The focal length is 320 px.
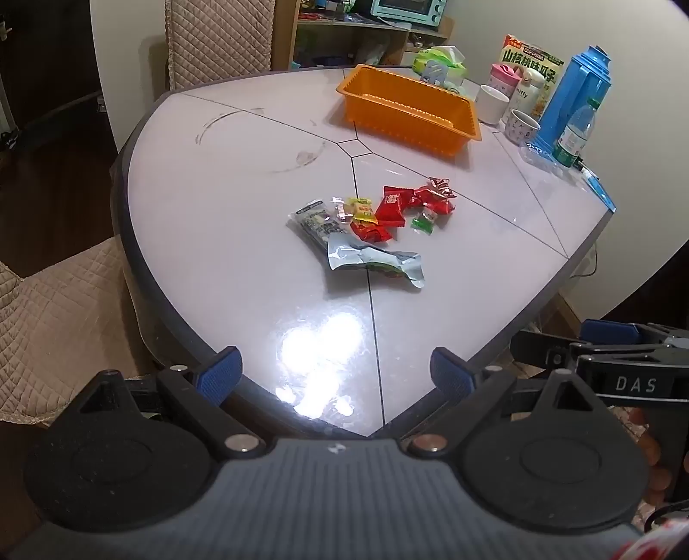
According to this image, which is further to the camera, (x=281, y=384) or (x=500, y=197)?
(x=500, y=197)

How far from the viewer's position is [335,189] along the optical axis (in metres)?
0.45

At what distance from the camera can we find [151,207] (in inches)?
14.95

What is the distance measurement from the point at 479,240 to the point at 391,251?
0.17m

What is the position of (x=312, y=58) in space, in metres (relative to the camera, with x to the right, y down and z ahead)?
(-0.126, -1.083, 1.363)

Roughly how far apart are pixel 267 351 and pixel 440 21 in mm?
1832

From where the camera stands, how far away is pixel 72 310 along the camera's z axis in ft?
1.89

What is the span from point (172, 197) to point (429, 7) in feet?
5.37

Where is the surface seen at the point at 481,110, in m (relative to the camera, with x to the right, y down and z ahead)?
(0.373, -0.419, 0.697)

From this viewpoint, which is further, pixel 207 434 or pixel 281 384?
pixel 281 384

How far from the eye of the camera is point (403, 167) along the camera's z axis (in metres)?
0.52

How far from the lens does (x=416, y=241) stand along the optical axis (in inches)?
16.54

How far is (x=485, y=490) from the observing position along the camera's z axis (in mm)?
42

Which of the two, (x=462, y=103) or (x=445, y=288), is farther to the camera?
(x=462, y=103)

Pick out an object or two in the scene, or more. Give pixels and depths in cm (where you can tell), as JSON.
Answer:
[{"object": "grey patterned packet", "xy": [316, 224], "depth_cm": 37.3}, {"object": "empty orange tray", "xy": [409, 112]}, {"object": "silver pouch", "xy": [373, 263], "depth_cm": 34.1}, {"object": "small green candy", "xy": [423, 221], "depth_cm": 42.9}]

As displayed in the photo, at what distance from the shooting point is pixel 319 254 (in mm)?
380

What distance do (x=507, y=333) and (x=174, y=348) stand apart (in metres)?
0.39

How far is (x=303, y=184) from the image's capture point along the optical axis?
44.6 cm
